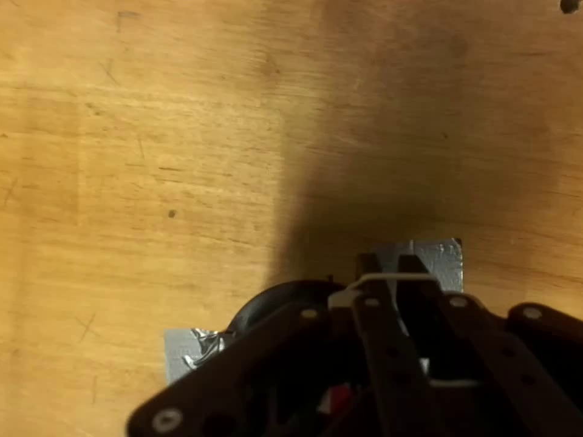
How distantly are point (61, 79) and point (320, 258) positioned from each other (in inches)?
6.54

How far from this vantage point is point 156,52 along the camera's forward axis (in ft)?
0.76

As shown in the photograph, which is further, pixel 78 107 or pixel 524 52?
pixel 78 107

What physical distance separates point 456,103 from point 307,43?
8.1 centimetres

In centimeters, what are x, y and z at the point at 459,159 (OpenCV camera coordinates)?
(8.6, -3.0, 22.5)

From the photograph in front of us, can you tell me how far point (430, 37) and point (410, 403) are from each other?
0.627 ft

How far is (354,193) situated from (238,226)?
6.5 centimetres

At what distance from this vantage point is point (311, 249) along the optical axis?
23.9cm

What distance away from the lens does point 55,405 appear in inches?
10.58

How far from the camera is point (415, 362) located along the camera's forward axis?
0.09m

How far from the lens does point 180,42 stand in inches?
9.08

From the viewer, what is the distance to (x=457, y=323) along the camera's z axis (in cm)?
11.5

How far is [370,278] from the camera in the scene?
14.4 centimetres

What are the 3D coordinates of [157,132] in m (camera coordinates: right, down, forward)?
(-0.070, -0.045, 0.239)

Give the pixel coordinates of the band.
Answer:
(400, 277)

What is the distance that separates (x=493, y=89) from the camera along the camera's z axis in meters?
0.22

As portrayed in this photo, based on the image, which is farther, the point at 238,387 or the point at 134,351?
the point at 134,351

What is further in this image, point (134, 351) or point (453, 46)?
point (134, 351)
